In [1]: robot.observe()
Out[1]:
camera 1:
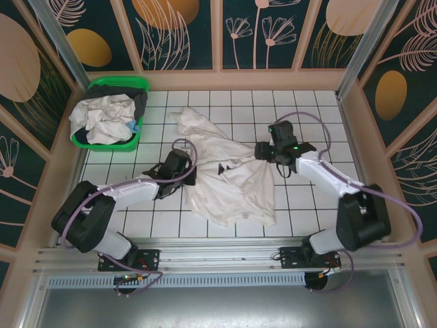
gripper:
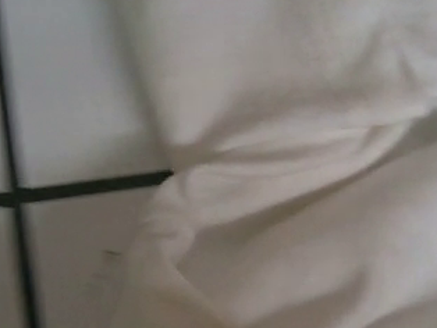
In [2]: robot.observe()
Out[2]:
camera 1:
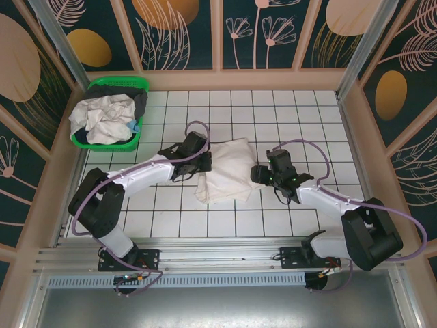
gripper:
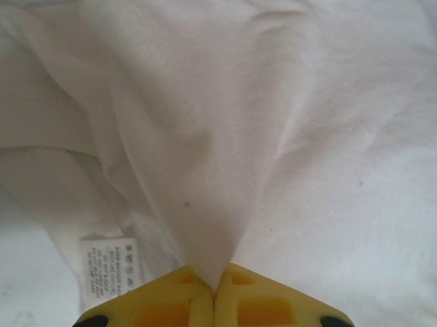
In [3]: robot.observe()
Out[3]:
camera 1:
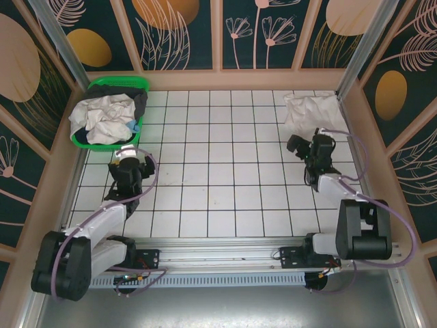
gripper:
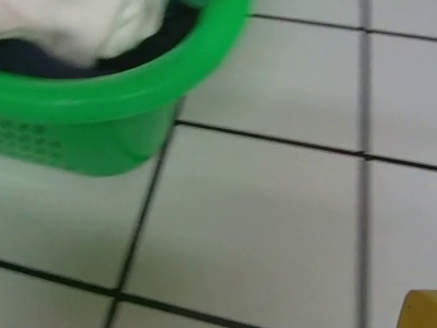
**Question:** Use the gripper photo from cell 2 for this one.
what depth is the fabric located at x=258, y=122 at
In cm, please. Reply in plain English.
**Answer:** The z-distance from the camera to the fabric located at x=258, y=122 is 14.7 cm.

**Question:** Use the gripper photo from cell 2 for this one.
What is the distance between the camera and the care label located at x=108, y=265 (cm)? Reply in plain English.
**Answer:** The distance from the camera to the care label located at x=108, y=265 is 15.3 cm.

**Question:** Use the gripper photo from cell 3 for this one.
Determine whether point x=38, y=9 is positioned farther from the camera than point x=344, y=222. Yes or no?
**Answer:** no

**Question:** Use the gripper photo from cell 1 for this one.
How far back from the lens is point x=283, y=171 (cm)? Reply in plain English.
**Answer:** In camera coordinates, point x=283, y=171 has a depth of 14.7 cm.

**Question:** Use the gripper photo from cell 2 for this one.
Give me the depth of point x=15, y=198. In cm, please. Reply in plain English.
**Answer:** The picture puts point x=15, y=198 at a depth of 14.6 cm.

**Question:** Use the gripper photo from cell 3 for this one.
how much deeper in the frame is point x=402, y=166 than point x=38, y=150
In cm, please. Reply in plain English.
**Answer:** Subtracting the depth of point x=38, y=150 from that of point x=402, y=166 gives 4.5 cm.

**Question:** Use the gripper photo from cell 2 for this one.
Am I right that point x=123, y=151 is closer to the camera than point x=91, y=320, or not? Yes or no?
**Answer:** no

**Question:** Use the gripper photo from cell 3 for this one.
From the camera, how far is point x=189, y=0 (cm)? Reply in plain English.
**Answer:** The distance between the camera and point x=189, y=0 comes out to 19.0 cm.

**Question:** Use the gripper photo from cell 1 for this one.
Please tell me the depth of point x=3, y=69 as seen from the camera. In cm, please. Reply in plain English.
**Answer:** From where the picture was taken, point x=3, y=69 is about 15.0 cm away.

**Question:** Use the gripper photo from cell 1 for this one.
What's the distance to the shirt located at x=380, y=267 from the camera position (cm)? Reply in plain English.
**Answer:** Relative to the camera, the shirt located at x=380, y=267 sits at a depth of 13.8 cm.

